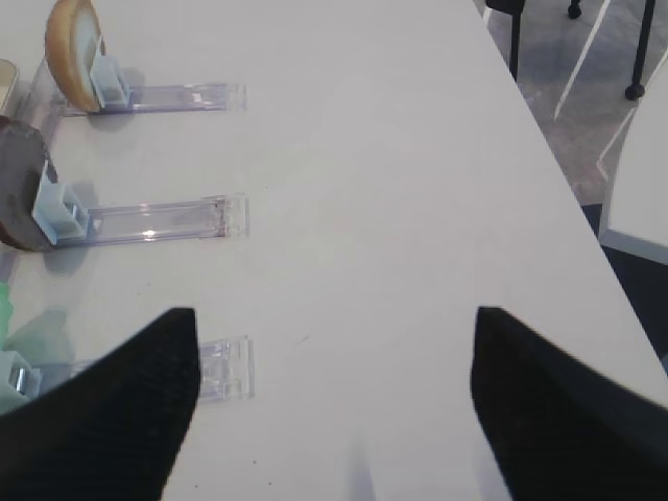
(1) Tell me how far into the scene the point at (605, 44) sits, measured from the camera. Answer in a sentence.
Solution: From where the picture was taken, the point at (605, 44) is about 1954 millimetres away.
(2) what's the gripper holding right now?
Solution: nothing, it's empty
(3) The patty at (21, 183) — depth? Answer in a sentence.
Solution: In camera coordinates, the patty at (21, 183) has a depth of 335 millimetres.
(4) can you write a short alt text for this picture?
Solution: a white table with round food-like pieces standing in clear plastic holders along the left side, and two dark gripper fingers in front.
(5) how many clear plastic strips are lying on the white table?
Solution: three
